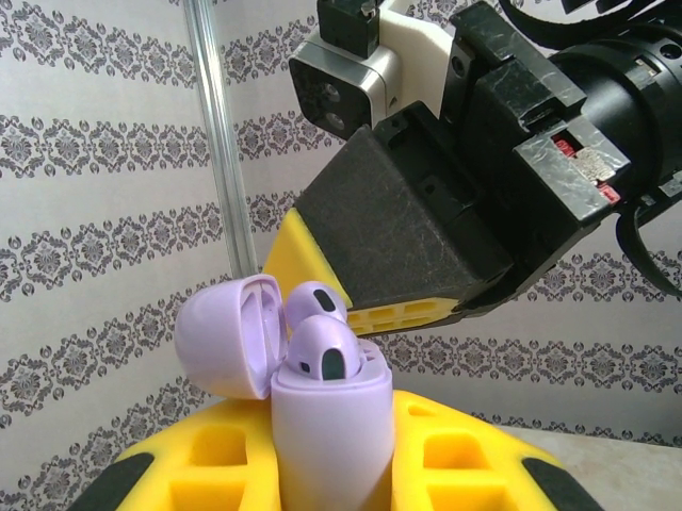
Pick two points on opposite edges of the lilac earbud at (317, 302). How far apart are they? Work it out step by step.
True size ≈ 1.1 cm
Edges: (285, 308), (341, 299)
Size in the image = √((341 - 285)² + (308 - 299)²) = 57 px
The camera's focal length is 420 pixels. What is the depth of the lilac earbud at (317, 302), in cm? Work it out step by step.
Distance = focal length · true size / size in the image = 420 · 1.1 / 57 = 8.1 cm
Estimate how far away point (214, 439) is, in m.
0.070
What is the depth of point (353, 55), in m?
0.158
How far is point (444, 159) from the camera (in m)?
0.128
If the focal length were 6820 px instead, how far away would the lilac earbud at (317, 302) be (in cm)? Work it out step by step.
Distance = focal length · true size / size in the image = 6820 · 1.1 / 57 = 131.6 cm
